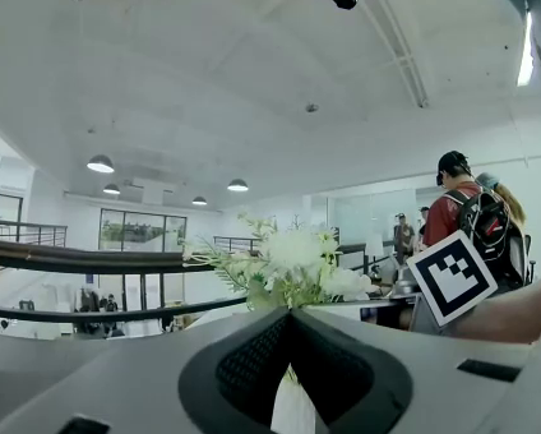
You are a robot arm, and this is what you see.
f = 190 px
Prompt: How far from the camera would you say point (203, 298) is?
Response: Depth: 6.94 metres.

Prompt: i need the depth for point (451, 134)
Response: It's roughly 2.20 metres from the lens.

Prompt: Which of point (133, 204) and point (443, 121) is at the greater distance from the camera?
Response: Point (133, 204) lies farther out.

